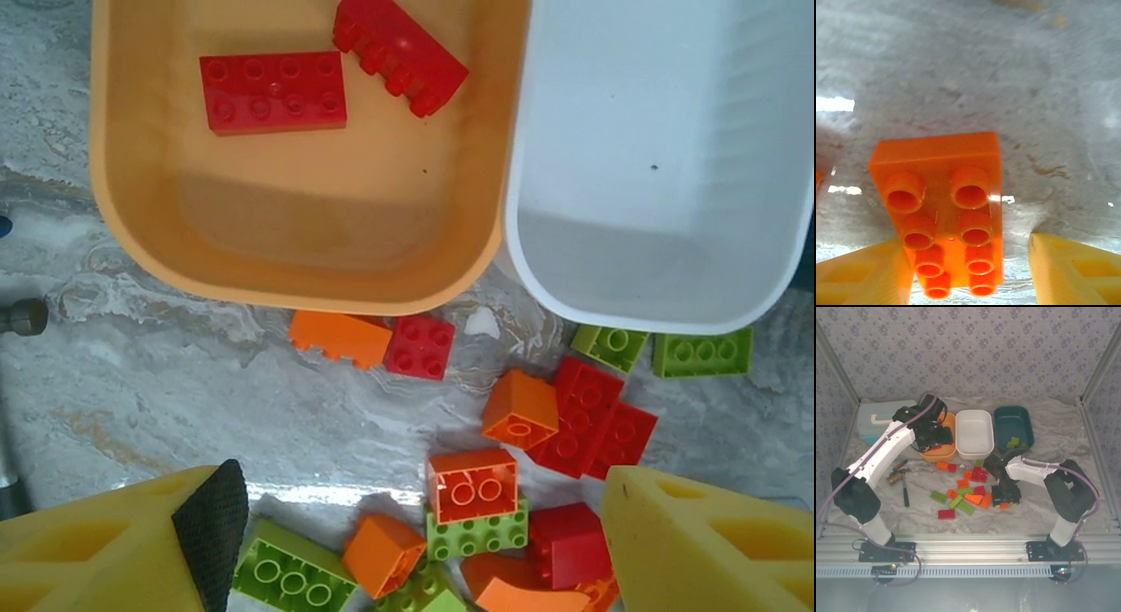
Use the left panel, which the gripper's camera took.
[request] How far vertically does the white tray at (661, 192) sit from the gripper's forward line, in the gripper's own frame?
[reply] up: 6 mm
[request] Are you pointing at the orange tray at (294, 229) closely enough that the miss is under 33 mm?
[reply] no
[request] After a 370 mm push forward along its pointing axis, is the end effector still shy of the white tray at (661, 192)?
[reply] no
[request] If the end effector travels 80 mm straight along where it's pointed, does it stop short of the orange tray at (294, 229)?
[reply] yes
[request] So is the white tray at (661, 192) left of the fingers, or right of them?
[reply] right
